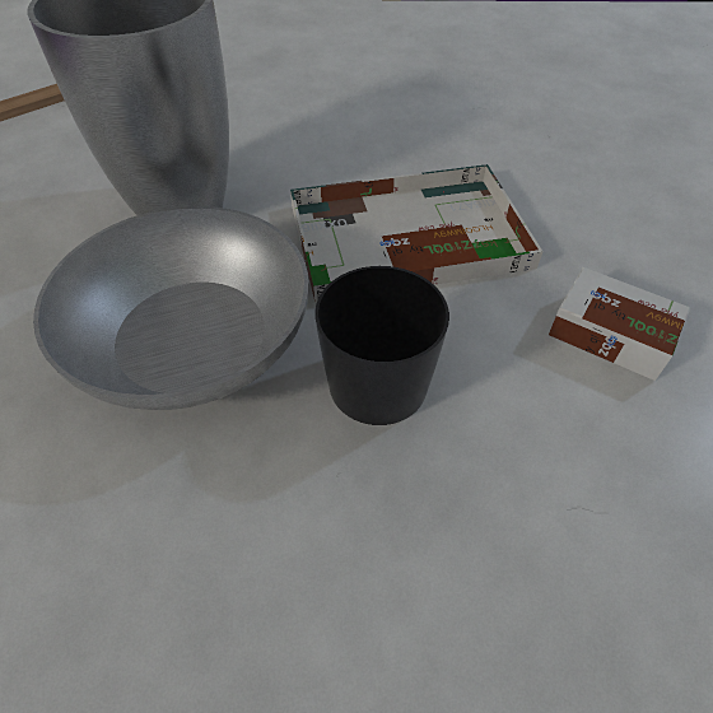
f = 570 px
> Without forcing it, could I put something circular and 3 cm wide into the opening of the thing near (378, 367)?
yes
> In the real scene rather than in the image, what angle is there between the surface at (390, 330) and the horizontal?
around 85°
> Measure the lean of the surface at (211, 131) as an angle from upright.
around 6°
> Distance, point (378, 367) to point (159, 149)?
around 17 cm
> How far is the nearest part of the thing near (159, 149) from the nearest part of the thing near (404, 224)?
around 4 cm
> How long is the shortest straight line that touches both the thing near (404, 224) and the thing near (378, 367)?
around 3 cm
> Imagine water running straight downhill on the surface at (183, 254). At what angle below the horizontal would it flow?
around 46°
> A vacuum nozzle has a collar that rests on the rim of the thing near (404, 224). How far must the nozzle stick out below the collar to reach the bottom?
around 1 cm
